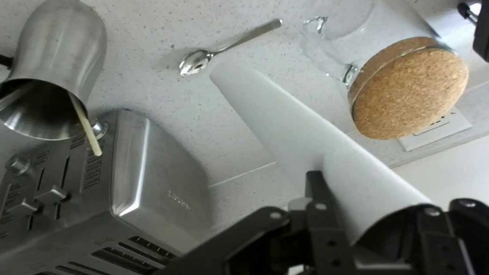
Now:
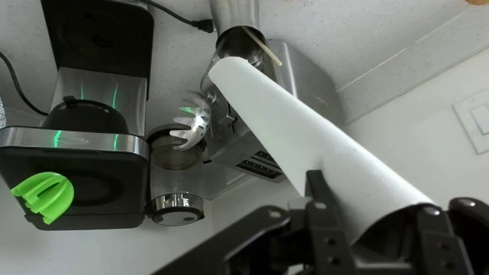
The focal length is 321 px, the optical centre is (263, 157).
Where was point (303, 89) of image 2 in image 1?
[155, 186]
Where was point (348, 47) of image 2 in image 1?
[228, 141]
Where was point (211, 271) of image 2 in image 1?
on the gripper
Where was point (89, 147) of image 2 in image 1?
out of view
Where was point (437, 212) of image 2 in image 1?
on the gripper
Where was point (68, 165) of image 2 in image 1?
out of view
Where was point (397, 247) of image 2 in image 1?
on the gripper
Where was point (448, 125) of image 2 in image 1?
hidden
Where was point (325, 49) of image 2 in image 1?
[200, 137]
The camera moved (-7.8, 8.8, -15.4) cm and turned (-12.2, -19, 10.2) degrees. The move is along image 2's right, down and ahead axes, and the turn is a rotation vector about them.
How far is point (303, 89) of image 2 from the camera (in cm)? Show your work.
Same point in image 1: (155, 186)
Lens distortion: small
With the camera's turn undone = (155, 186) rotated by (12.2, 19, -10.2) degrees = (266, 126)
Disparity in x = 266 − 303 = -37 px
Pixels from centre = 266 − 263 = 3 px
Depth = (focal length × move right − pixels from centre × move ahead) ÷ disparity = (321 × (-7.8) − 3 × (-15.4)) ÷ (-37) = (-2503.8 − (-46.2)) ÷ (-37) = -2457.6 ÷ (-37) = 66.4 cm
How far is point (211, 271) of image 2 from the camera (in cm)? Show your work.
Same point in image 1: it moves with the camera, so can't triangulate
Depth ≈ 9.1 cm
